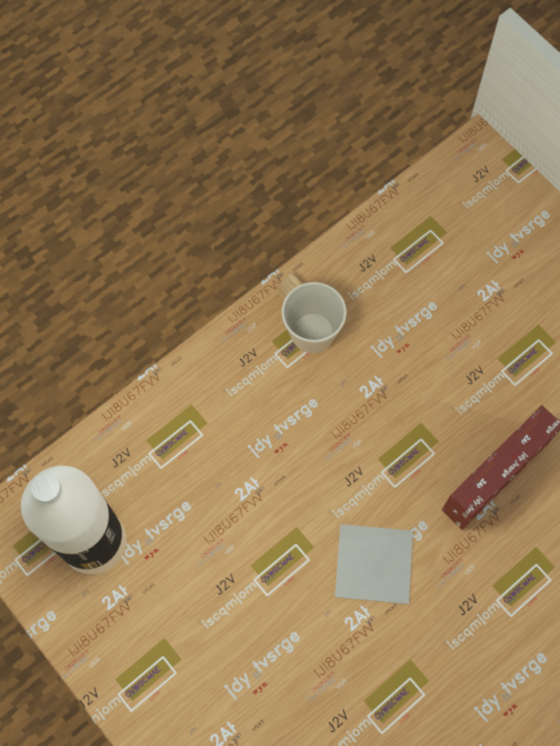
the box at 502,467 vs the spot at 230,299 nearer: The box at 502,467
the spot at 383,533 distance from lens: 1.5 m
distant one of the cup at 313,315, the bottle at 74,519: The cup
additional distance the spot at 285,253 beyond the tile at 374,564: 1.2 m
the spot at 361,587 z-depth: 1.5 m
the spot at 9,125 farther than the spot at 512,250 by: 1.1 m
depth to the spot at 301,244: 2.7 m
